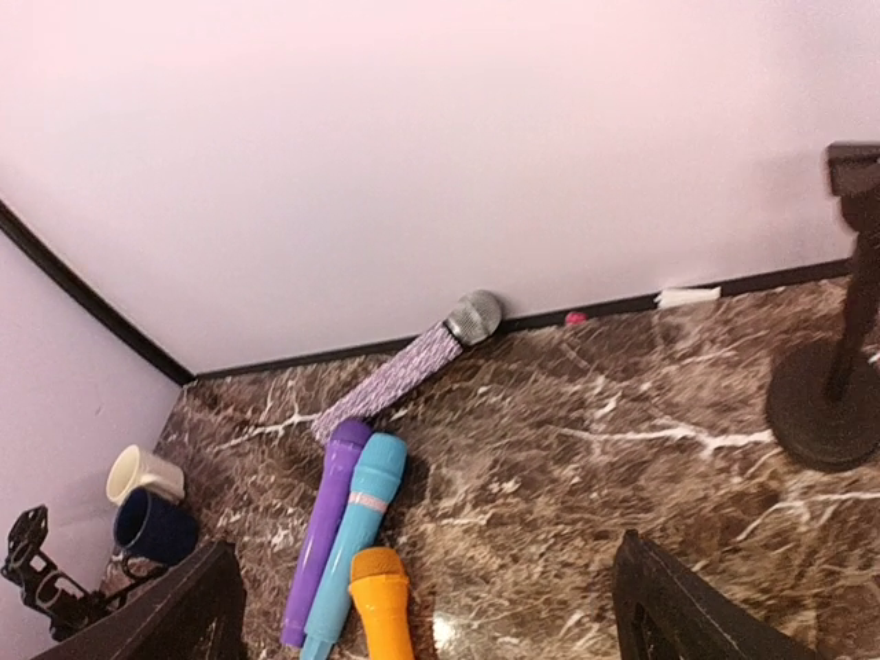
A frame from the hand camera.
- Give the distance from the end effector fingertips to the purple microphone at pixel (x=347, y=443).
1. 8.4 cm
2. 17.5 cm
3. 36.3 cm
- 3
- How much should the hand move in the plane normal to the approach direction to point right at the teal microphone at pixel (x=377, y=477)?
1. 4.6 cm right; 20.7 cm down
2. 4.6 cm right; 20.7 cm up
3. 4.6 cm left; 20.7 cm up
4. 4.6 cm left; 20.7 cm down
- 4
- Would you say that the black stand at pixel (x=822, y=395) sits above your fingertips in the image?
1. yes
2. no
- 1
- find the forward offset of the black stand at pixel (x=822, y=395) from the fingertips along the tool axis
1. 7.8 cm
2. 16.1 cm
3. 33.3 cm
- 2
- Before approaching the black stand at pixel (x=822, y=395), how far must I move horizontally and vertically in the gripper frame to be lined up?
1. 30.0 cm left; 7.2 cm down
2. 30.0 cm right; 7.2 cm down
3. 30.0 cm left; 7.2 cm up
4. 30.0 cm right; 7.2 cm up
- 2
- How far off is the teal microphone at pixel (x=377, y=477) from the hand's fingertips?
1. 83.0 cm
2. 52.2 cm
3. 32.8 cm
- 3
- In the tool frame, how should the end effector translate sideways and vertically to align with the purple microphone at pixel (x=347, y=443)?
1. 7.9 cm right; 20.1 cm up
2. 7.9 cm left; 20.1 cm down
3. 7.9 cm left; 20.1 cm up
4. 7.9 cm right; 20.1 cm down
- 2
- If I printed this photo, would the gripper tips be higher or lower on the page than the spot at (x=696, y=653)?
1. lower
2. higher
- 2
